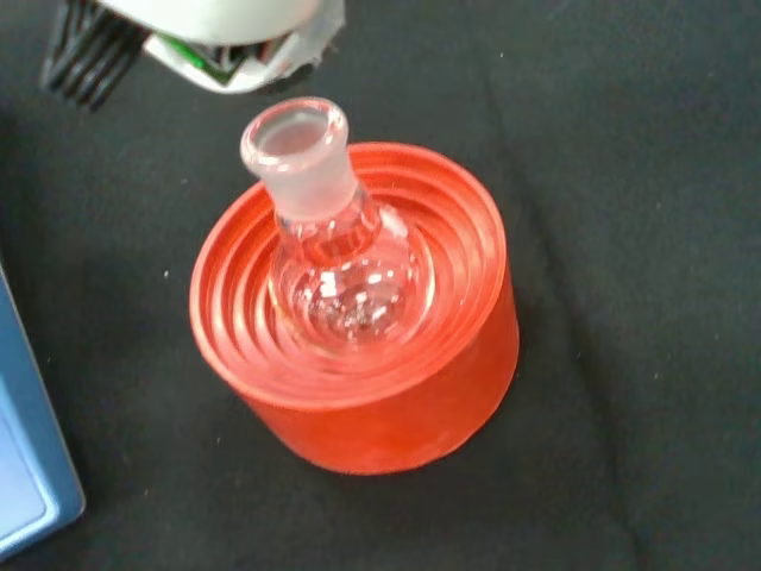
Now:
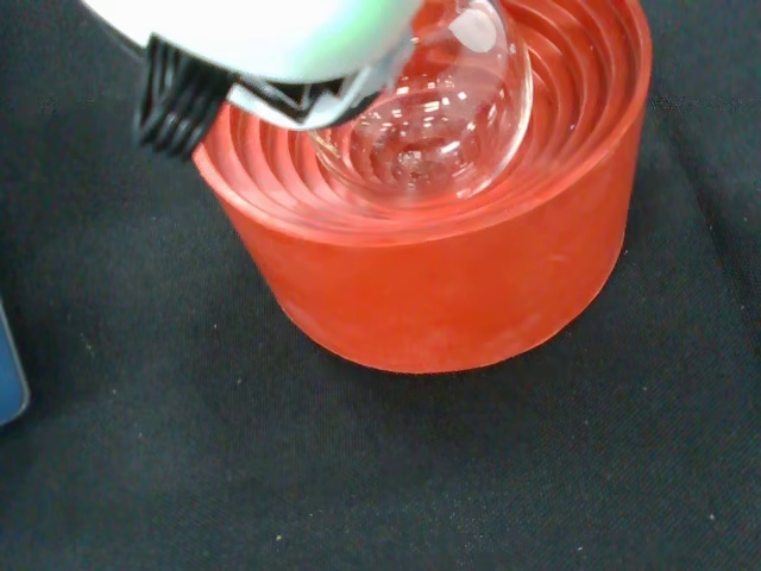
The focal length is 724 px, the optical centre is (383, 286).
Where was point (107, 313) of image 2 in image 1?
[138, 429]
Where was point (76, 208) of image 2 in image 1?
[110, 343]
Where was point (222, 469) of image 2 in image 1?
[228, 550]
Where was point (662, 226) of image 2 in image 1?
[543, 352]
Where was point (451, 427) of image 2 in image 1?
[390, 514]
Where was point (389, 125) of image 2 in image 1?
[333, 307]
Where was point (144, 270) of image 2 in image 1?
[164, 394]
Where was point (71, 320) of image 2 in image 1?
[112, 436]
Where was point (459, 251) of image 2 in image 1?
[378, 408]
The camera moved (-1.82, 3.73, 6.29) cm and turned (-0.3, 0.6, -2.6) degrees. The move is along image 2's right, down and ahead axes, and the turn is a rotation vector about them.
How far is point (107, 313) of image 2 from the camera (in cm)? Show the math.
Match in image 1: (138, 429)
Lens distortion: small
Corrected for the turn = (138, 429) rotated by (0.3, -0.6, 2.6) degrees = (124, 414)
Parallax in y = 414 - 313 = 101 px
Pixels from centre = 414 - 286 = 128 px
Depth = (focal length * move down - pixels from centre * move ahead) / parallax = (724 * 3.73 - 128 * 6.29) / 101 = (2700.52 - 805.12) / 101 = 1895.4 / 101 = 18.8 cm
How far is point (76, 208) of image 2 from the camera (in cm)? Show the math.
Match in image 1: (110, 343)
Lens distortion: small
Corrected for the turn = (110, 343) rotated by (0.3, -0.6, 2.6) degrees = (99, 327)
Parallax in y = 327 - 208 = 119 px
Pixels from centre = 327 - 286 = 41 px
Depth = (focal length * move down - pixels from centre * move ahead) / parallax = (724 * 3.73 - 41 * 6.29) / 119 = (2700.52 - 257.89) / 119 = 2442.63 / 119 = 20.5 cm
